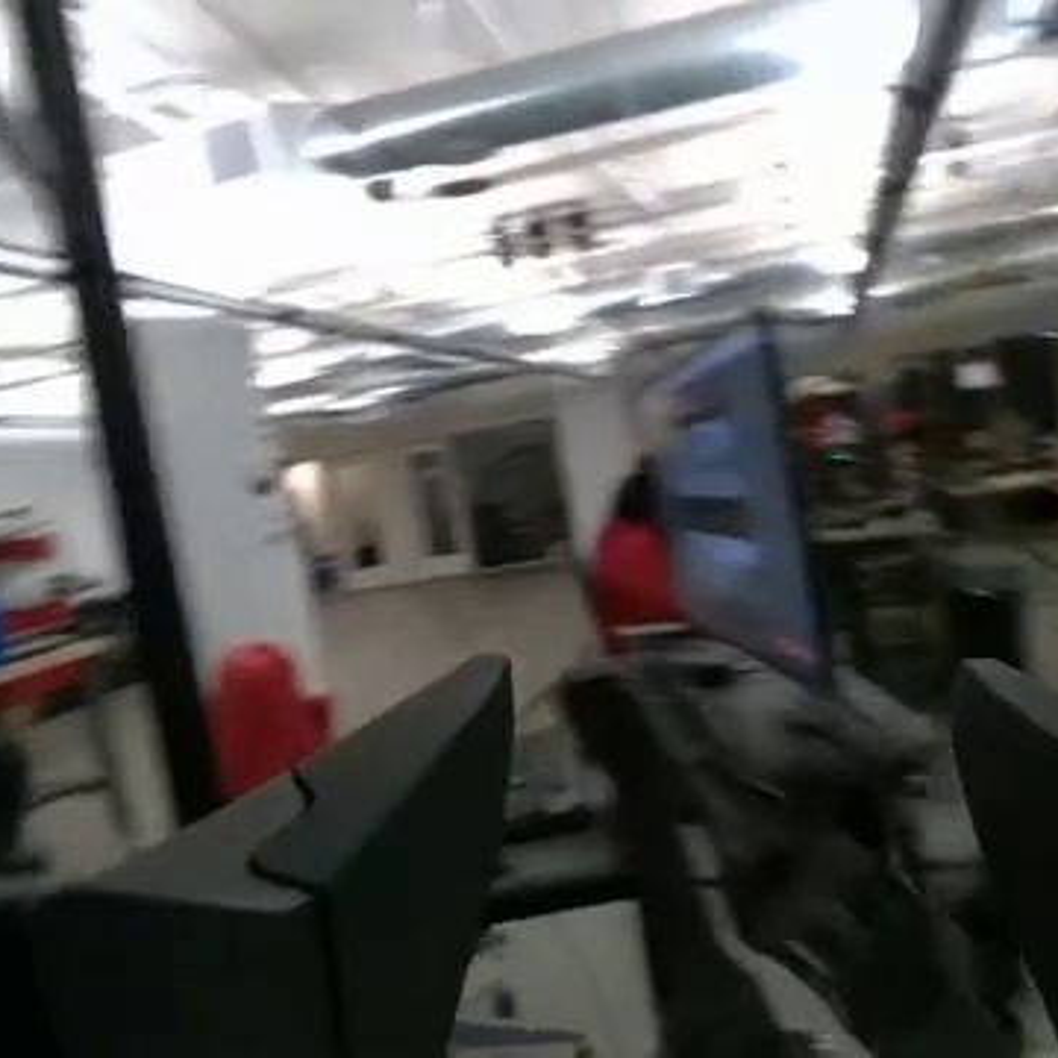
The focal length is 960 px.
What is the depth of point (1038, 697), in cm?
9.2
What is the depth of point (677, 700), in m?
0.657
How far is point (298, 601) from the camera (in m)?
4.623
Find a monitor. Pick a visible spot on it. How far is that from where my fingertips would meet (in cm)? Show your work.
Where the fingertips would meet: at (736, 695), depth ≈ 10.9 cm
Monitor: at (724, 471), depth ≈ 124.8 cm
Ahead = object depth - fingertip depth = 124.8 - 10.9 = 113.9 cm
Right of the fingertips ≈ 9.5 cm
Down from the fingertips ≈ -9.8 cm
Straight-line distance = √(ahead² + right² + down²) = √(113.9² + 9.5² + (-9.8)²) = 114.7 cm
